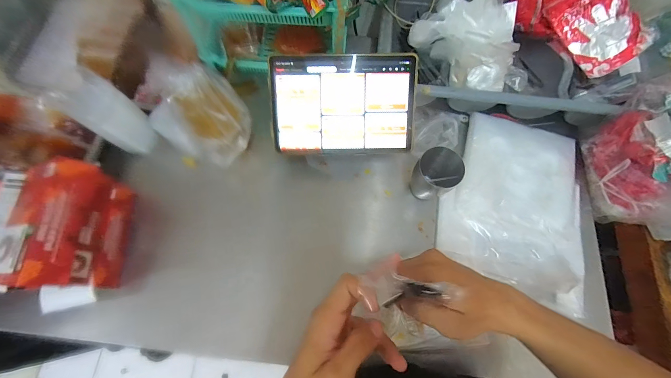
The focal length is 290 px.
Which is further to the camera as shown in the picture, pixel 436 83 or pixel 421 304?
pixel 436 83

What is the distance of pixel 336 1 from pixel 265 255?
47.0 cm

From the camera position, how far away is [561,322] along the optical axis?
288 mm

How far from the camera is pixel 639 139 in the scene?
0.486 m

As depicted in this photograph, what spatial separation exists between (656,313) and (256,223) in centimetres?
79.7

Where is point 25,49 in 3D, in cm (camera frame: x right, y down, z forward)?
(-71.0, -32.0, 66.4)

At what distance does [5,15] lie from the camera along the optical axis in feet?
2.120

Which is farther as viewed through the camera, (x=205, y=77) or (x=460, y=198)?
(x=460, y=198)

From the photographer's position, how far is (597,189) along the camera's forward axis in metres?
0.562

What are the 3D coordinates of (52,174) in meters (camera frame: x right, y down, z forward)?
(-0.412, -0.021, 0.422)

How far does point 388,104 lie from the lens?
1.694ft

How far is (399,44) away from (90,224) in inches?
28.19

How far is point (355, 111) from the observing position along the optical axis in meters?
0.516

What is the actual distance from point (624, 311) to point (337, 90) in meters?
0.757

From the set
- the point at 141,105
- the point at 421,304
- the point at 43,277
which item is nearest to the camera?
the point at 421,304

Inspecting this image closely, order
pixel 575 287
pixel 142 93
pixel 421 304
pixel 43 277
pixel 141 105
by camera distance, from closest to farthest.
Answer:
pixel 421 304, pixel 43 277, pixel 575 287, pixel 141 105, pixel 142 93

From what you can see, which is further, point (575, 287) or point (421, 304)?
point (575, 287)

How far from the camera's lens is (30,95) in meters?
0.570

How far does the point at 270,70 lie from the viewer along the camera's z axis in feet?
1.637

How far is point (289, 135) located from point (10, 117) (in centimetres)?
55.9

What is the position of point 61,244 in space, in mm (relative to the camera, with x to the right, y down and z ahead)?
(-396, 81, 419)

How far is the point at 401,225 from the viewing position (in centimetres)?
57.8

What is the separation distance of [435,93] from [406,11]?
0.270 meters
